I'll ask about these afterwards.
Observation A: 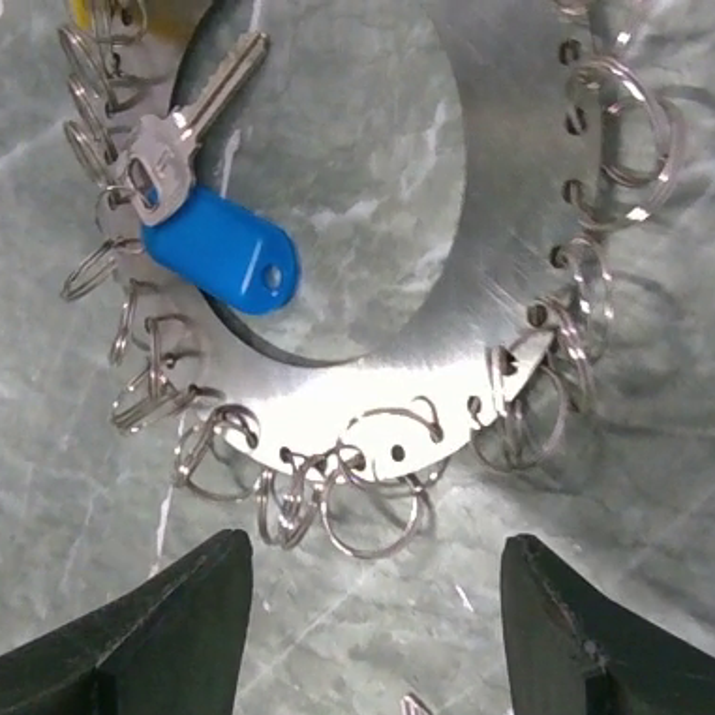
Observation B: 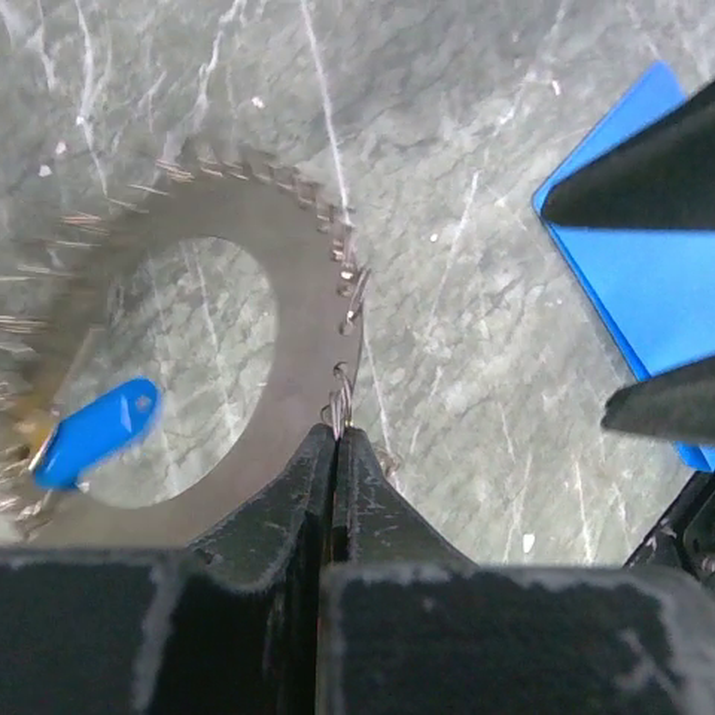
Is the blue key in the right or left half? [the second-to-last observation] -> left
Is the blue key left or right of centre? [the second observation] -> left
